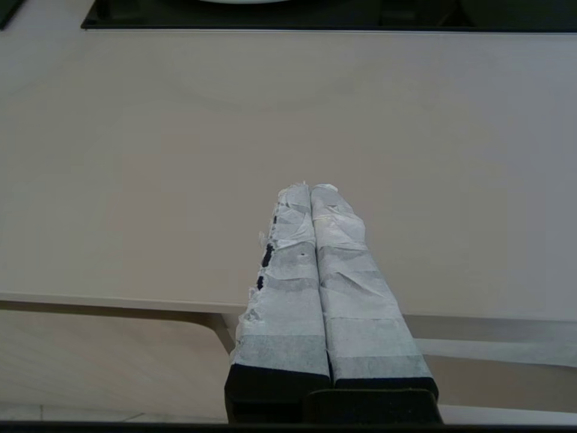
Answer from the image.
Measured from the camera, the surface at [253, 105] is 34.4 centimetres away.
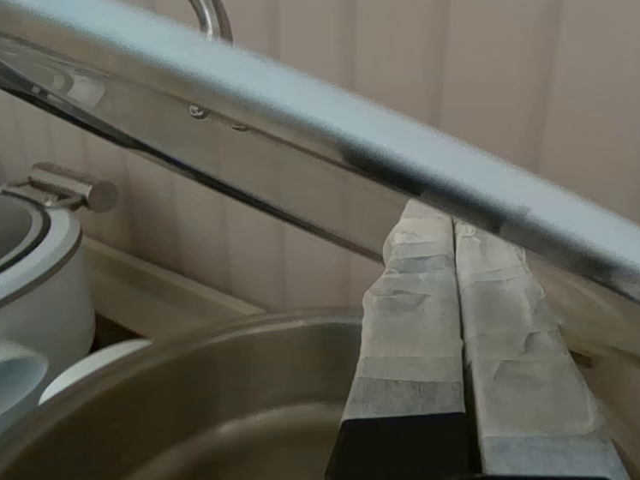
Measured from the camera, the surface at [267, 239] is 54.2 centimetres away.
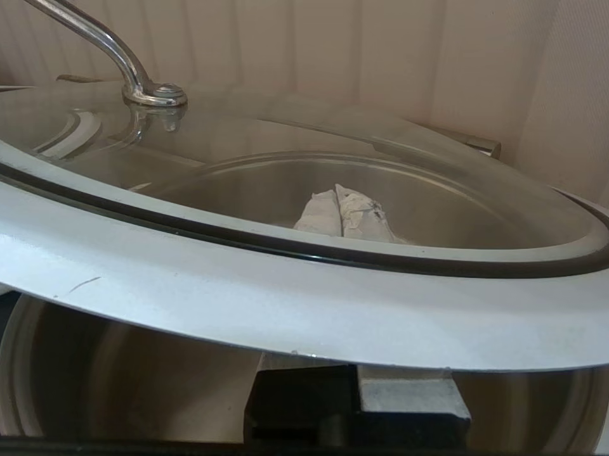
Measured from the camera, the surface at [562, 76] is 31.5 centimetres away.
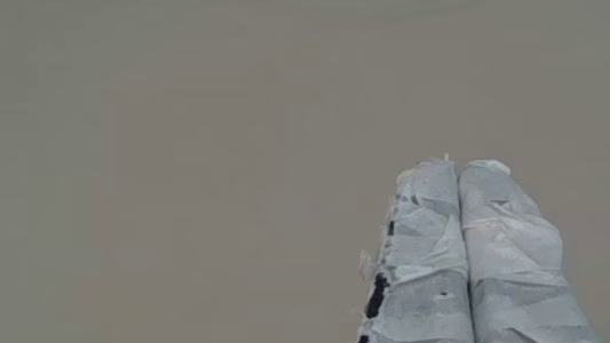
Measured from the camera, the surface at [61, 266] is 28.1 centimetres away.
